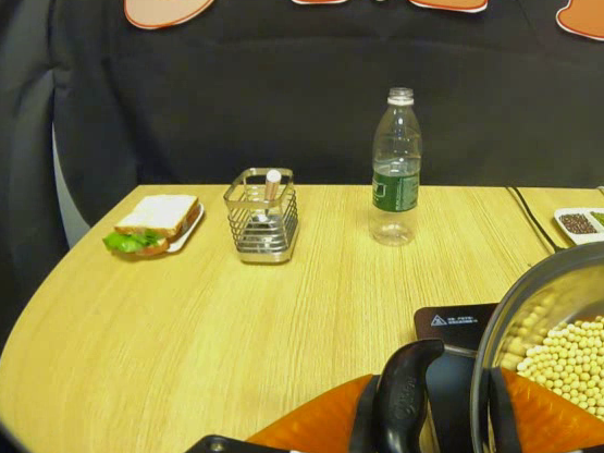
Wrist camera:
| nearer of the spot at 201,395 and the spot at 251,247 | The spot at 201,395 |
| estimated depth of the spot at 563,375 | 14.9 cm |
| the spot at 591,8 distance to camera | 35.1 cm |
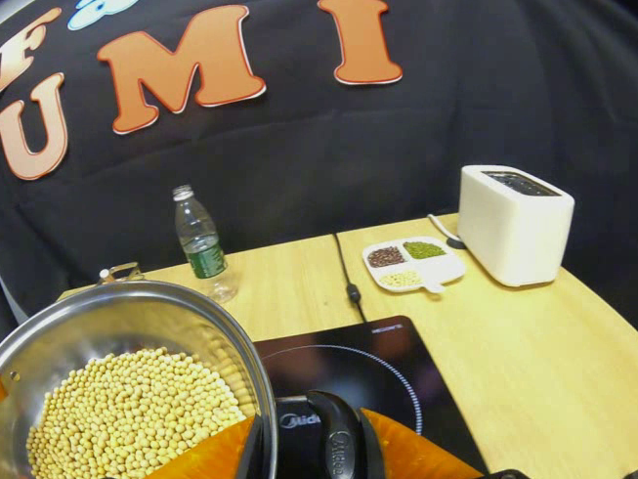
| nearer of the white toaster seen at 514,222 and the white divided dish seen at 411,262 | The white toaster |
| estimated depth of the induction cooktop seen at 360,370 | 28.1 cm |
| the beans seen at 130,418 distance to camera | 16.4 cm |
